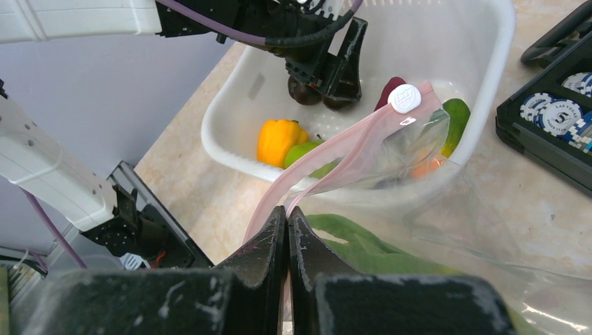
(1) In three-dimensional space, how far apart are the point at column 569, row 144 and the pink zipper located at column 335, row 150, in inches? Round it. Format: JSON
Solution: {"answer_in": 11}
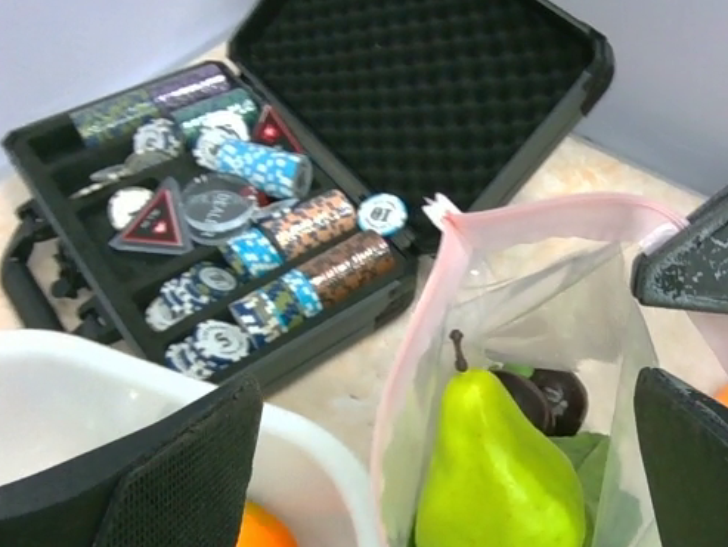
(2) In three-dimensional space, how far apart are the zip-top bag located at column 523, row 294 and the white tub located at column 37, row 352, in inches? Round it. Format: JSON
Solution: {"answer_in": 10}
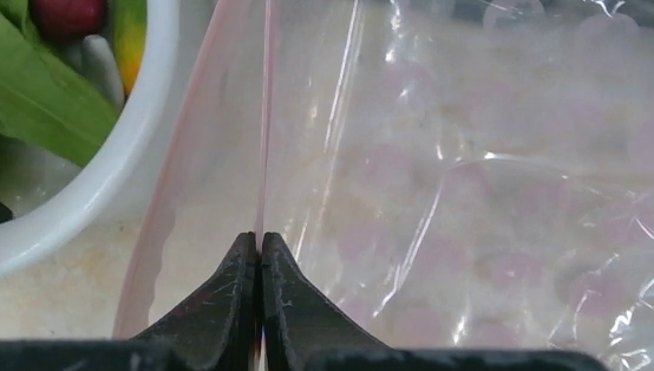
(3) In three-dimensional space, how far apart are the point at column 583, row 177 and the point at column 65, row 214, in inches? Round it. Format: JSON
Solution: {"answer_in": 10}
